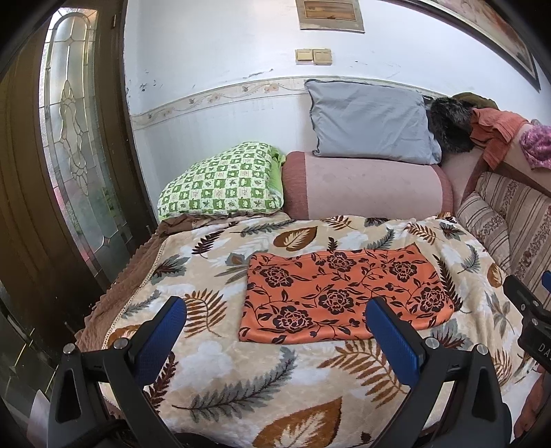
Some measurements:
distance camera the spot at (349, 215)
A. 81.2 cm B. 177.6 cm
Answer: A
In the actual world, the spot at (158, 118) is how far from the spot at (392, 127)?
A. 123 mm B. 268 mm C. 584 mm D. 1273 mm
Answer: D
